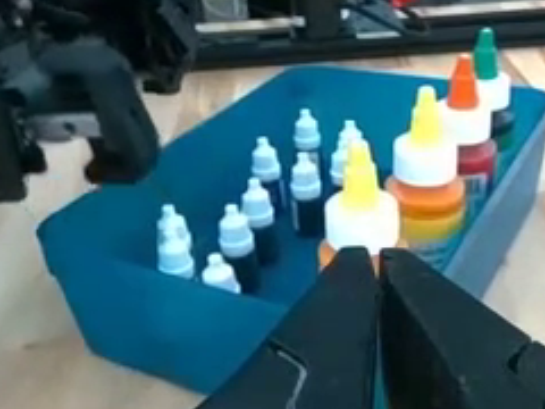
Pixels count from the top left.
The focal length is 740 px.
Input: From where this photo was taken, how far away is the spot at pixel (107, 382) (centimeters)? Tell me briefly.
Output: Estimated at 34.1 cm.
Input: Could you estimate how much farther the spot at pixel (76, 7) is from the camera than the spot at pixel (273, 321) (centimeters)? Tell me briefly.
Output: About 13.3 cm.
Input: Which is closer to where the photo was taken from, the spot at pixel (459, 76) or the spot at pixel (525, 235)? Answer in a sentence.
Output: The spot at pixel (459, 76) is closer to the camera.
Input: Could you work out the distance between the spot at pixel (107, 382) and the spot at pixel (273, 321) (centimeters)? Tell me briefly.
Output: Best guess: 10.8 cm.
